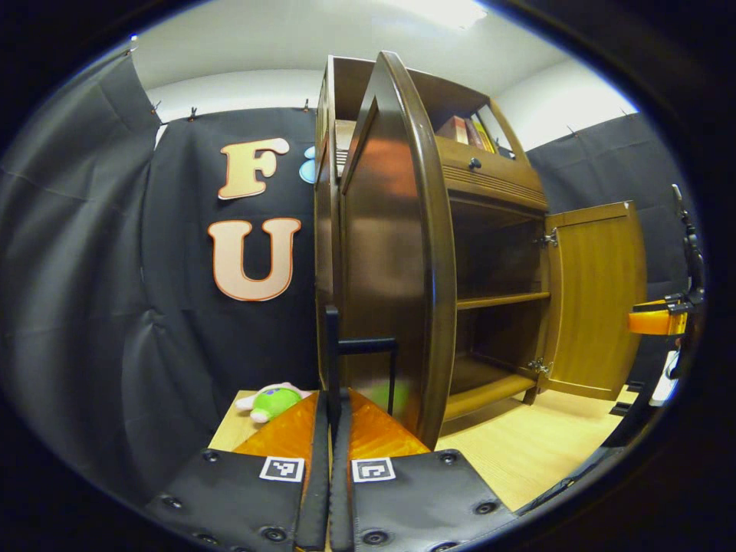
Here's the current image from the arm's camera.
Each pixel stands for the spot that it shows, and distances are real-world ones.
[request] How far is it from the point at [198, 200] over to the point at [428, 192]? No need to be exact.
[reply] approximately 0.94 m
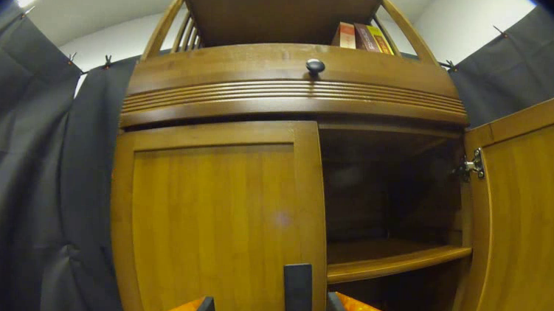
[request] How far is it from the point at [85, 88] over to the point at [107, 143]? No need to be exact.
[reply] approximately 0.45 m
